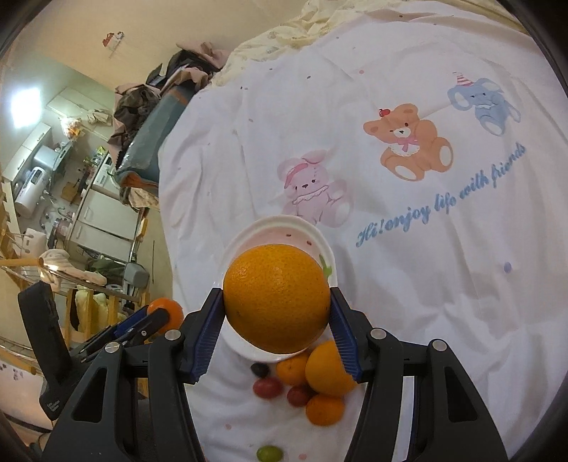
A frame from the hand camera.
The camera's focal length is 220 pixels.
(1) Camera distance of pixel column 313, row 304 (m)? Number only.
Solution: 0.09
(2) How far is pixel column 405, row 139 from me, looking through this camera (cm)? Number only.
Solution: 23
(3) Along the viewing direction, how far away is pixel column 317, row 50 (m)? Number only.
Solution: 0.44
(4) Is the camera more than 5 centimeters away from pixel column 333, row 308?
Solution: yes
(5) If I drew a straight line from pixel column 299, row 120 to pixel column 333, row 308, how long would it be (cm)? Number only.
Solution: 38
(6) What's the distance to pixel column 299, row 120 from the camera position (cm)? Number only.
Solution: 37
